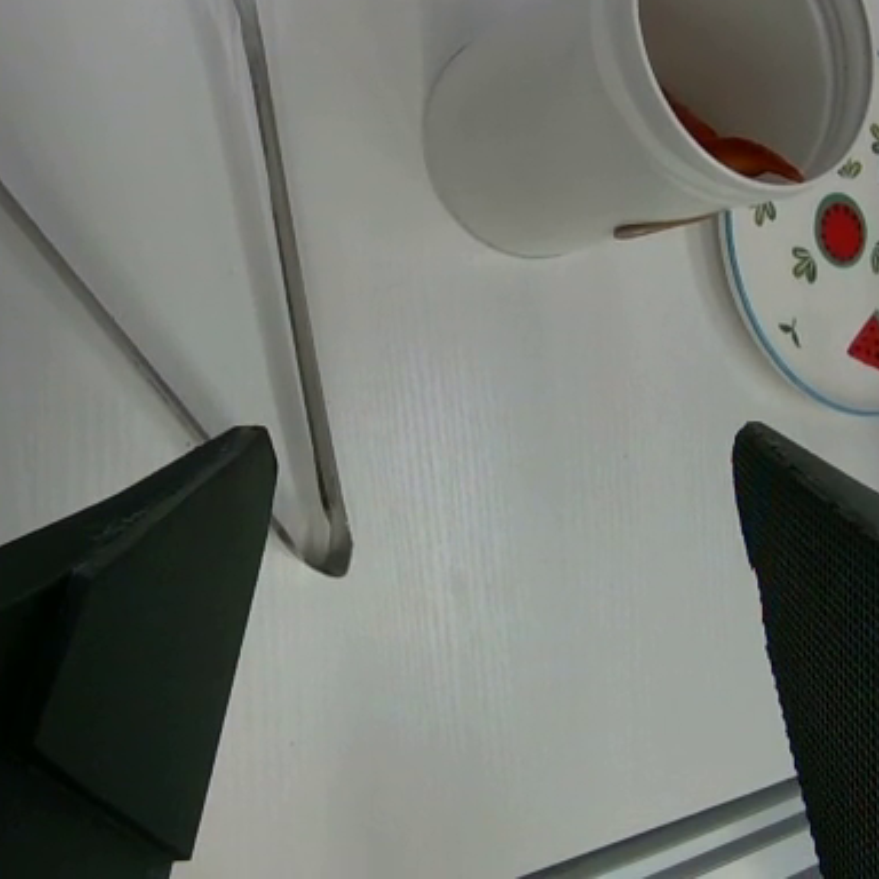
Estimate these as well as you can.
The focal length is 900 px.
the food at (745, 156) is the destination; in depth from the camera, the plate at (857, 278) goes closer
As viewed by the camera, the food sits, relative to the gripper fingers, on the right.
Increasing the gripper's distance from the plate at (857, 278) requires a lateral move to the left.
